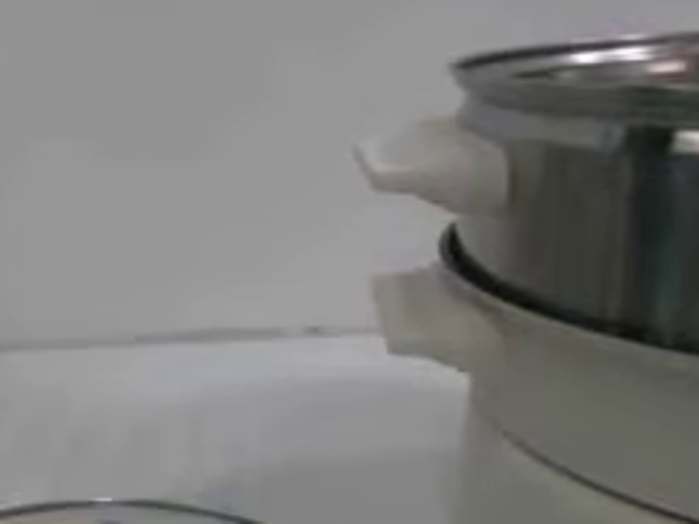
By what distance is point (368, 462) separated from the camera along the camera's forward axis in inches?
20.82

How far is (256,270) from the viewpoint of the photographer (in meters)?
0.71

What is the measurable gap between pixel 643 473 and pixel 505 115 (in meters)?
0.12

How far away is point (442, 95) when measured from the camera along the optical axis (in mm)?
692

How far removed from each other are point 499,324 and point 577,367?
0.04 meters

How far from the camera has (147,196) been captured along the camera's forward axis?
0.69 m

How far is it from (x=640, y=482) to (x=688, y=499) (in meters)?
0.01

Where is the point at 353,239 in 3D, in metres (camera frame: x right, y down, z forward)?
(0.001, -0.015, 0.714)

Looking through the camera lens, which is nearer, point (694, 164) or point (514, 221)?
point (694, 164)

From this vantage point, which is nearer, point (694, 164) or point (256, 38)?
point (694, 164)

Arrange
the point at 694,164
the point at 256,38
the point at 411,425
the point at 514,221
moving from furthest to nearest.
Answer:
the point at 256,38, the point at 411,425, the point at 514,221, the point at 694,164

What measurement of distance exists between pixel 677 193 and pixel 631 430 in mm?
77

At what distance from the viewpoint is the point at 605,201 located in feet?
0.95

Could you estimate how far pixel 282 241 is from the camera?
0.71 meters

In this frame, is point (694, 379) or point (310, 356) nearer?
point (694, 379)

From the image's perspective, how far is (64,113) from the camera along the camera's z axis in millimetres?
673

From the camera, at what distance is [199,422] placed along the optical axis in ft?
1.91

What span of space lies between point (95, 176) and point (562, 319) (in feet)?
1.52

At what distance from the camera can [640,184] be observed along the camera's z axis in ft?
0.91

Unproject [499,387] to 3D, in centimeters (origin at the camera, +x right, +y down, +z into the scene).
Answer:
(5.4, 4.6, 34.8)

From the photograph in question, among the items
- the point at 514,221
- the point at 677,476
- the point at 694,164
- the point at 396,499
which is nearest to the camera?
the point at 694,164

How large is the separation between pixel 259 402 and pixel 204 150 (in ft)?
0.64

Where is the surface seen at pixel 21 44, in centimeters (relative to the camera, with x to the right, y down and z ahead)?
(-23.2, -15.3, 66.0)
